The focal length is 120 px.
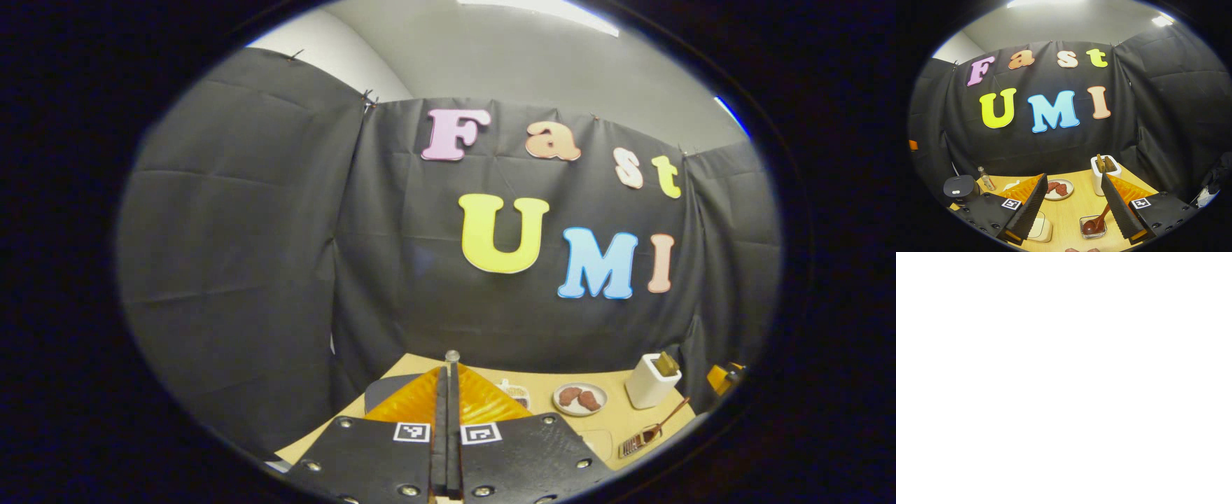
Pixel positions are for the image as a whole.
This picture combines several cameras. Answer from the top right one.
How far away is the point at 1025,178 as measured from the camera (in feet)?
2.38

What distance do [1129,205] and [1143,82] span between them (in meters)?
1.04

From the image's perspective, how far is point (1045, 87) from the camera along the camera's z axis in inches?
33.32

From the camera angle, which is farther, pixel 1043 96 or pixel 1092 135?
pixel 1092 135

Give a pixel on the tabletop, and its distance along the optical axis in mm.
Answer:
(1073, 206), 399 mm

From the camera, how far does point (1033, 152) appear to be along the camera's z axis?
85.0cm

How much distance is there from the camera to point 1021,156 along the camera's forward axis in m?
0.83

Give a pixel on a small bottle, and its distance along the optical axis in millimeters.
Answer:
(986, 179), 514 millimeters

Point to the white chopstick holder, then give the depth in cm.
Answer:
[1098,182], 43.1 cm

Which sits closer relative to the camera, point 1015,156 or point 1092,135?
point 1015,156

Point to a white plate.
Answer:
[1060,197]

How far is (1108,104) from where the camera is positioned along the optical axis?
0.95m

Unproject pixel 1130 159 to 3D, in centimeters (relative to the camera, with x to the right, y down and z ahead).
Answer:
(62.8, 35.9, 87.2)

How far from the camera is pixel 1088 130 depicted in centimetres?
92.7

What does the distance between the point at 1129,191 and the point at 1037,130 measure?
2.684 ft

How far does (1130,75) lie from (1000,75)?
1.20 metres

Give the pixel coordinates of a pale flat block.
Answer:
(1040, 229)

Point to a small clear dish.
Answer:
(1094,236)

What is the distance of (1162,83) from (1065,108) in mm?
822

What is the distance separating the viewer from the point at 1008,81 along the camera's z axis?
78.2 centimetres

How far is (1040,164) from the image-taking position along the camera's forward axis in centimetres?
86.3

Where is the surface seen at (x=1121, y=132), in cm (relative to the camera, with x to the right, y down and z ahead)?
(52.9, 7.1, 94.3)
